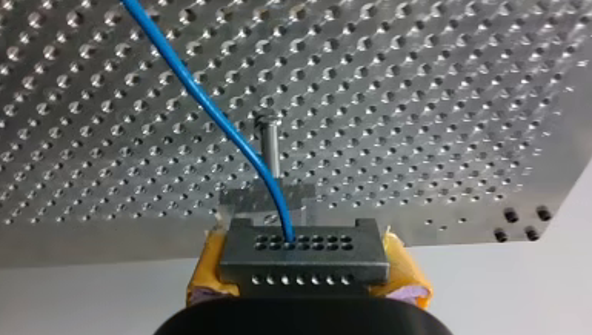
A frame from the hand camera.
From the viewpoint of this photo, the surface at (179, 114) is 0.307m away.
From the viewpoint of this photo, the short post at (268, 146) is 0.302m away.
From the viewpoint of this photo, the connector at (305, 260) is 0.111m away.
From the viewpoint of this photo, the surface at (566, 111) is 0.329m away.
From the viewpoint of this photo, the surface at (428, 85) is 0.305m away.
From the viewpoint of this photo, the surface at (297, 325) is 0.077m away.
